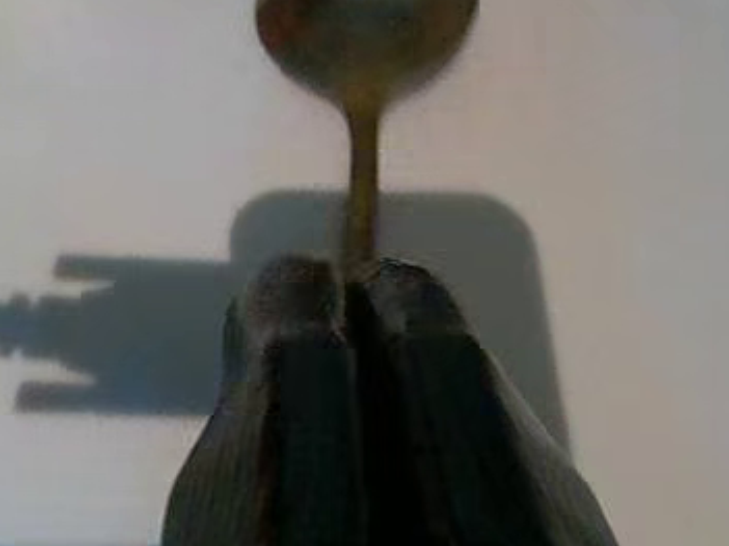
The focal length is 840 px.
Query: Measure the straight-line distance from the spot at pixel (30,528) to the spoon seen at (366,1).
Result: 10.7 cm.
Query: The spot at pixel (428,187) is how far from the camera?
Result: 14.1 cm.
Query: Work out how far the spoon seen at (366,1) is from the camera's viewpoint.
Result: 15.6 cm.
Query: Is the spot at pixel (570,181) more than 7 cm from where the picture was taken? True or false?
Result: True.
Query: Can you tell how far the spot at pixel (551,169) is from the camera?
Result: 14.8 cm.
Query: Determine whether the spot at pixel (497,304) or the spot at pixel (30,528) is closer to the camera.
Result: The spot at pixel (30,528).
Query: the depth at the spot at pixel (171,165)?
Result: 13.7 cm.
